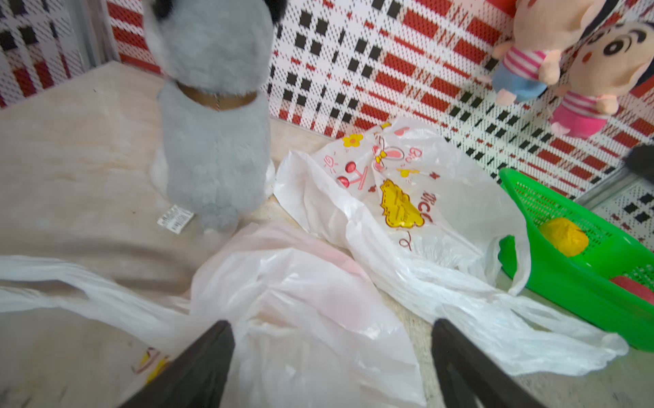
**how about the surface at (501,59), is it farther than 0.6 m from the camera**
no

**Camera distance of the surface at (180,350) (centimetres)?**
Somewhere near 13.2 cm.

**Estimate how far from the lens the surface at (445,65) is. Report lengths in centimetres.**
Somewhere near 46.2 cm.

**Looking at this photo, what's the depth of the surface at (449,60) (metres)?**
About 0.455 m.

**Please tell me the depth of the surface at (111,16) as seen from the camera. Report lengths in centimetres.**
Around 39.3 cm.

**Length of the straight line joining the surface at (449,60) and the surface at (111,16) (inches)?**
Straight line: 24.3 in.

